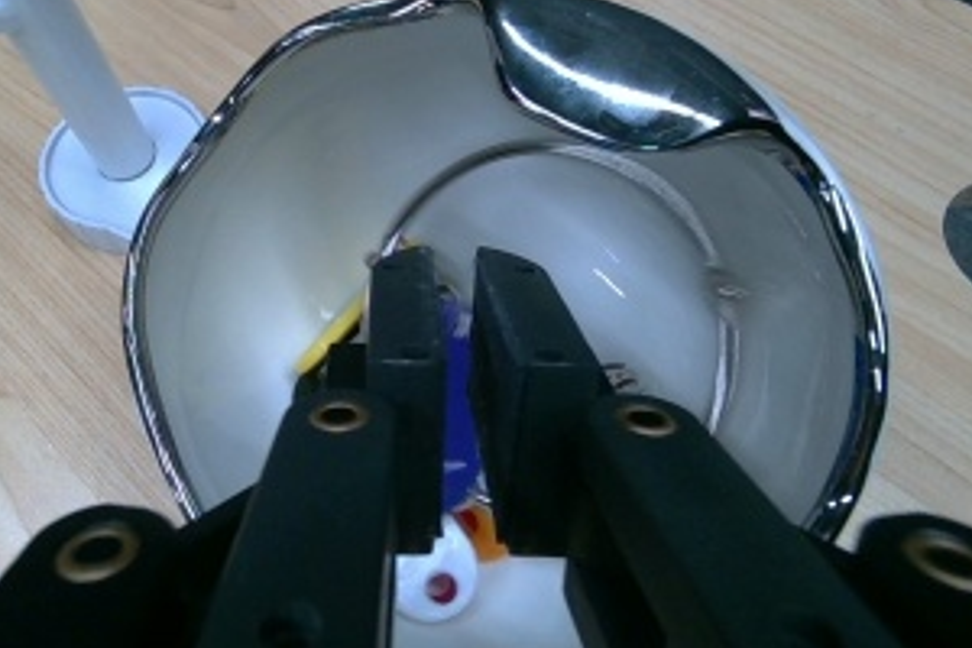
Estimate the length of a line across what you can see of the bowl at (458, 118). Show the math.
Actual size: about 12.5 cm
Edges: (133, 245), (878, 268)
Size in pixels = sqrt((878 - 133)^2 + (268 - 245)^2) = 745 px
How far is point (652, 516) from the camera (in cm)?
5.8
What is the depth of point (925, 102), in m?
0.242
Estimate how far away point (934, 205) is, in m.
0.225
